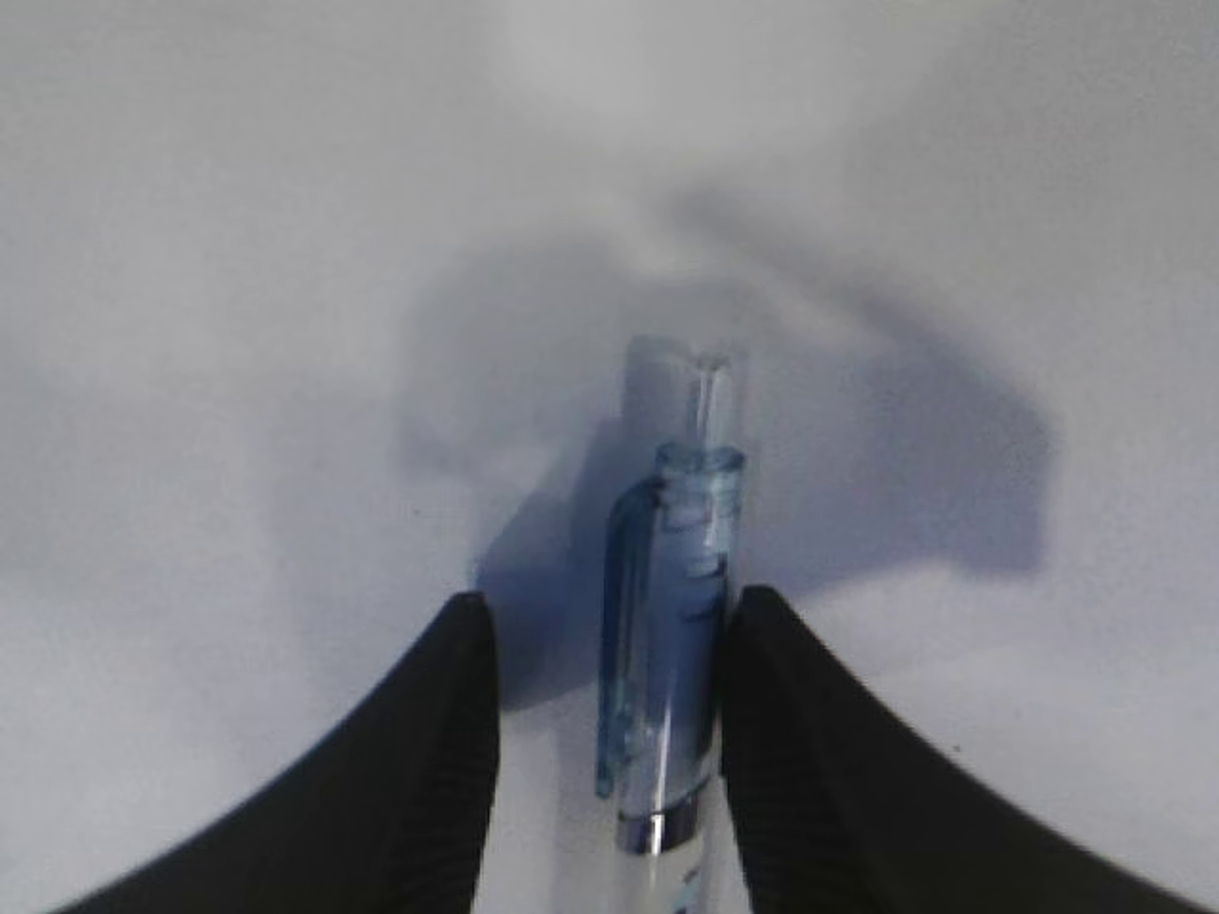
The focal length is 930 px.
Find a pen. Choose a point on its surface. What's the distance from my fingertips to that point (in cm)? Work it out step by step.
Where the fingertips would meet: at (604, 616), depth ≈ 12.1 cm
Pen: at (671, 541), depth ≈ 11.1 cm
Forward = object depth − fingertip depth = 11.1 − 12.1 = -1.0 cm
Right of the fingertips ≈ 0.8 cm
Down from the fingertips ≈ -1.1 cm
Distance = √(forward² + right² + down²) = √((-1.0)² + 0.8² + (-1.1)²) = 1.7 cm
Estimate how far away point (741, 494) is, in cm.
11.7
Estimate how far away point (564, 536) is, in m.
0.120
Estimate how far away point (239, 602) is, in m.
0.123
